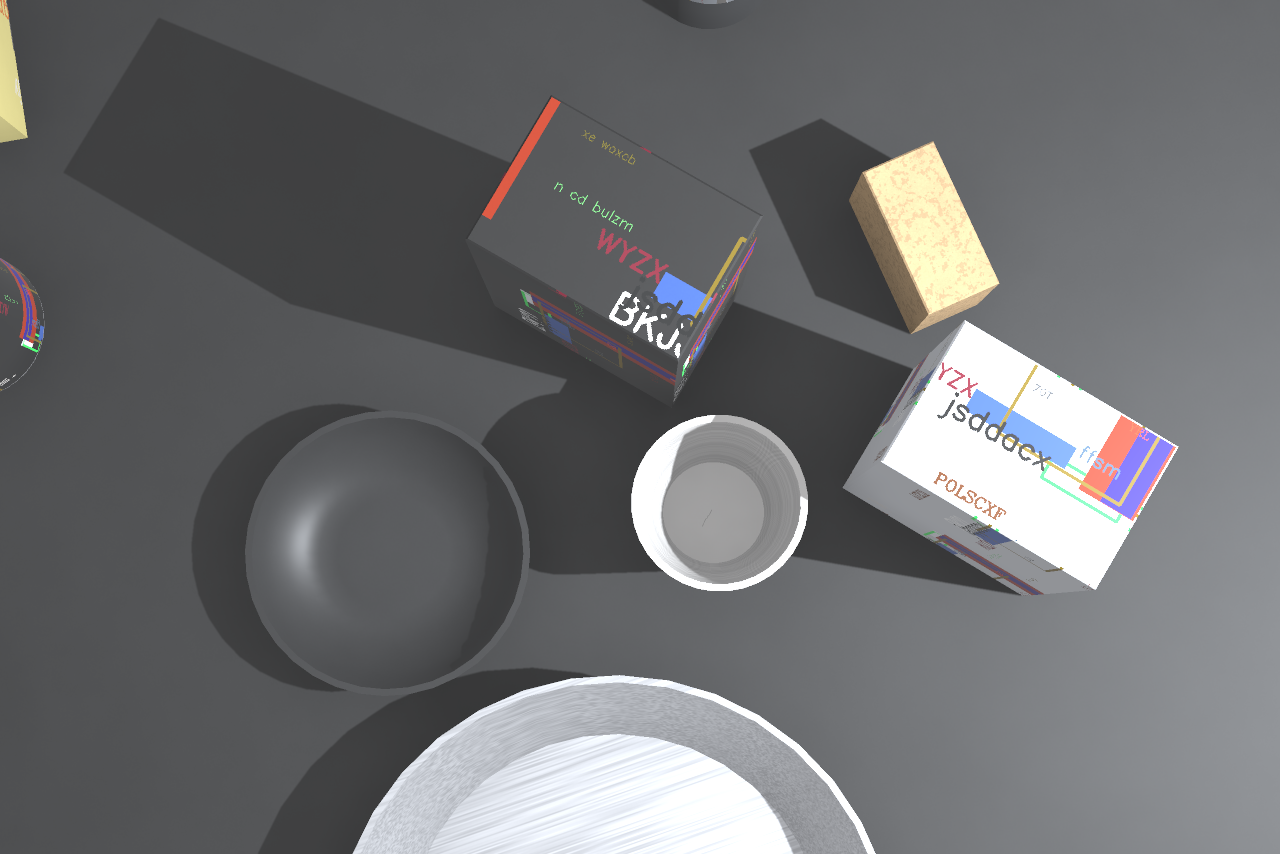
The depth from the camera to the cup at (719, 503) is 96.1 cm.
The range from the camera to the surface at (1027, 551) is 81.5 cm.
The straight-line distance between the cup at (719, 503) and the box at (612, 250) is 19.1 cm.
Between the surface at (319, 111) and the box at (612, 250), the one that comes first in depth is the box at (612, 250).
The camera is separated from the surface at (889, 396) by 97.0 cm.
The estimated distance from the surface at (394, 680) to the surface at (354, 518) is 7.7 cm.
